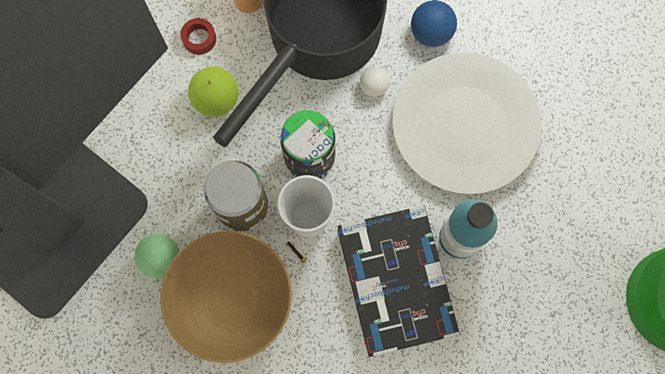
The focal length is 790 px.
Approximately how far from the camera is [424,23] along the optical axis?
3.622 feet

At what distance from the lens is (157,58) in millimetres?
1011

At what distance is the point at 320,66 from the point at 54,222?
409mm

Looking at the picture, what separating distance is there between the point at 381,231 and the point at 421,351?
169 millimetres

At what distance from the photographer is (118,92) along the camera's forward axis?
3.218ft

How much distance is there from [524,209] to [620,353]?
229 mm

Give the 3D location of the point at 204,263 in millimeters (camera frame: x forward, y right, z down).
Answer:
(1063, -173, 103)

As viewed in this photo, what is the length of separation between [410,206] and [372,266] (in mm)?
109

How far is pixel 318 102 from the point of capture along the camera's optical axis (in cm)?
113.9

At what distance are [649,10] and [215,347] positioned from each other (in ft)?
2.614

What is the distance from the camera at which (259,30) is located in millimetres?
1166

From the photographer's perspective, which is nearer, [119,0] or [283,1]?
[119,0]

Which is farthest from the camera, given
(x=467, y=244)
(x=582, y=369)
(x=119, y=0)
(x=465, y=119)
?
(x=465, y=119)

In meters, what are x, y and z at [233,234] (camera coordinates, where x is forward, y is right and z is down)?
(1.030, -0.130, 0.063)

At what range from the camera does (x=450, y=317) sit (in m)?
1.036

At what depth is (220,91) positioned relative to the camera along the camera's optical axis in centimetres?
107.8

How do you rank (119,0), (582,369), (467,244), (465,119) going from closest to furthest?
(119,0) → (467,244) → (582,369) → (465,119)

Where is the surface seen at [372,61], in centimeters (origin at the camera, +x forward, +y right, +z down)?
(115.4, 5.9, -18.5)

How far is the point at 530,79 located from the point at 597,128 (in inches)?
4.71

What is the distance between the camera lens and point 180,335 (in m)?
1.013

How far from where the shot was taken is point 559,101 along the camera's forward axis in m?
1.139

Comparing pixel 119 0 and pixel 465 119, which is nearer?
pixel 119 0

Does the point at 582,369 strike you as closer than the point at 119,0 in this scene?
No
